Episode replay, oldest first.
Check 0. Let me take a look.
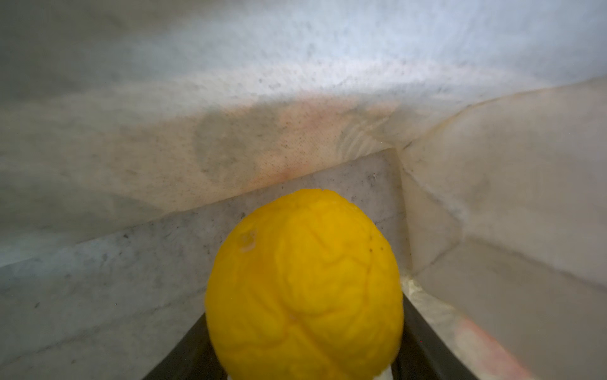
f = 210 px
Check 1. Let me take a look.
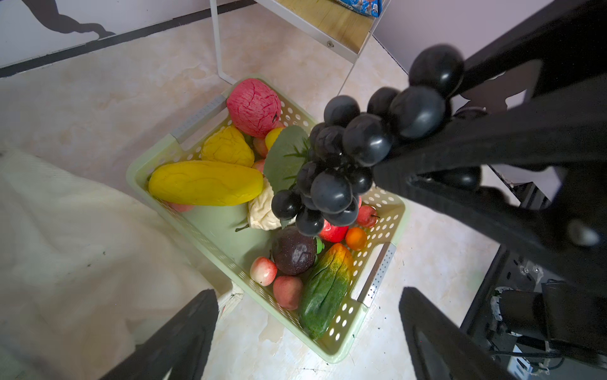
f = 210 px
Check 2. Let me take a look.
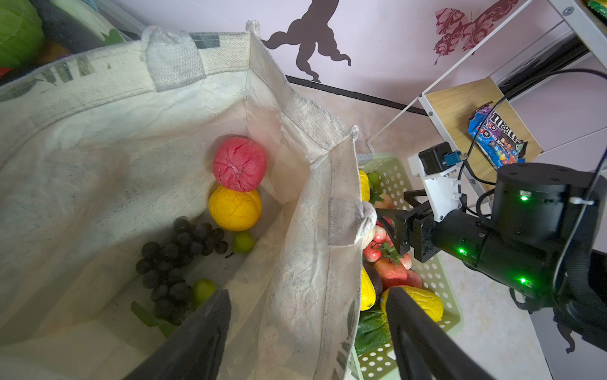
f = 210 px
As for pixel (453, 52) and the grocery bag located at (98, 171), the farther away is pixel (453, 52).
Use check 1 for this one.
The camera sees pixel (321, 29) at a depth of 249 mm.
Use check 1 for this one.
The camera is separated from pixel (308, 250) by 267 mm.
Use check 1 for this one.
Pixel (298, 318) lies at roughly 238 mm from the camera.
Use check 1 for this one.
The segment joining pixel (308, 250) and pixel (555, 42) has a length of 246 mm.
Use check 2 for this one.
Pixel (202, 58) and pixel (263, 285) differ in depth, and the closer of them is pixel (202, 58).
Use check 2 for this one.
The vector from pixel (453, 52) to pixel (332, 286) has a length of 634 mm.
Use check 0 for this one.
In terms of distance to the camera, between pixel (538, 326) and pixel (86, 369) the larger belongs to pixel (86, 369).
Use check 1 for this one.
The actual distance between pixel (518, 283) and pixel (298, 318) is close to 436 mm.
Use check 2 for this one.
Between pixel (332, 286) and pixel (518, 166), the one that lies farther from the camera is pixel (518, 166).
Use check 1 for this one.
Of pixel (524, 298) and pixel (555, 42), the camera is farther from pixel (524, 298).
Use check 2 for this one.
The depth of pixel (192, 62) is 165 mm.
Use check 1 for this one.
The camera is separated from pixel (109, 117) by 312 mm.
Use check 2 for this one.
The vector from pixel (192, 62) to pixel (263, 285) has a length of 242 mm.
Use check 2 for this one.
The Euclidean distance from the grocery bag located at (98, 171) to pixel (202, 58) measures 117 mm.
